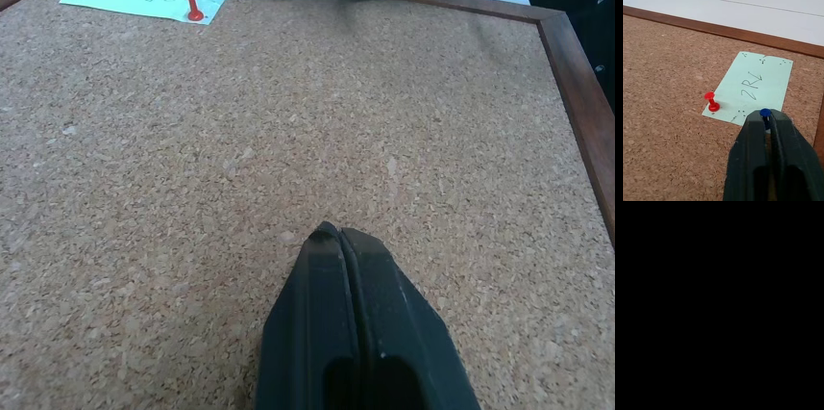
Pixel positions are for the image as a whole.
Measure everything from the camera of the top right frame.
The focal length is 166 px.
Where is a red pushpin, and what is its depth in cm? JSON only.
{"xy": [712, 103], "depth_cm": 10.8}
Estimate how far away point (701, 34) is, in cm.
17.5
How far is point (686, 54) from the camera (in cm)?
15.2
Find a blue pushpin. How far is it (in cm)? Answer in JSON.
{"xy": [765, 113], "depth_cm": 9.5}
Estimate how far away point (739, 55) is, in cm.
15.1
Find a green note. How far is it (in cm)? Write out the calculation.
Pixel: (753, 88)
Edge pixels: (721, 81), (784, 98)
Apparent size = √((784 - 721)² + (98 - 81)²) = 65 px
Physical size ≈ 5.0 cm
Distance from the camera = focal length × physical size / apparent size = 166 × 5.0 / 65 = 12.8 cm
